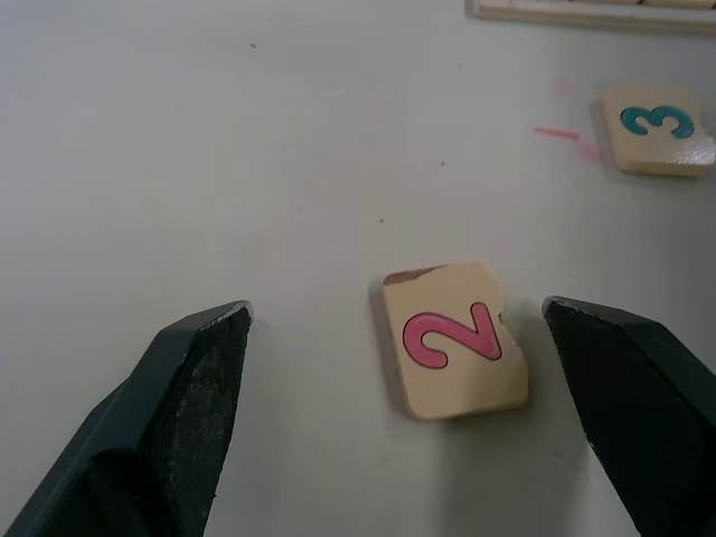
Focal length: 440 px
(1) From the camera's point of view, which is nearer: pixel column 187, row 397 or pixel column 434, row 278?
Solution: The nearer one is pixel column 187, row 397.
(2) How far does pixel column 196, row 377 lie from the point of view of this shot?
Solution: I'd say 0.070m.
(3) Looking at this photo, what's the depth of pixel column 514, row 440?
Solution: It's 0.093m away.
